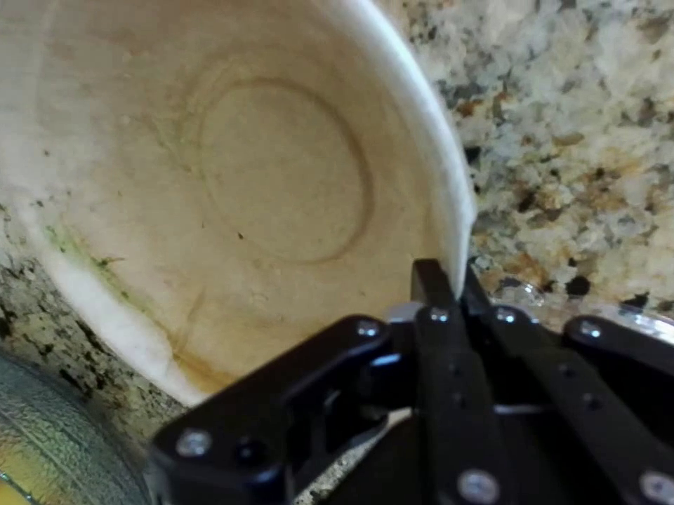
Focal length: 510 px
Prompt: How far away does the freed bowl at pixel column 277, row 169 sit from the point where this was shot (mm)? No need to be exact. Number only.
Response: 231

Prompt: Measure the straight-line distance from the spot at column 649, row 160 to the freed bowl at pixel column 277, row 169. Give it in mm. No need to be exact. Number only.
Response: 147

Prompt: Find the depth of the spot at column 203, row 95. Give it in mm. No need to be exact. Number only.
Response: 223

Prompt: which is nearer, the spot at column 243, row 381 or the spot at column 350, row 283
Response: spot at column 243, row 381

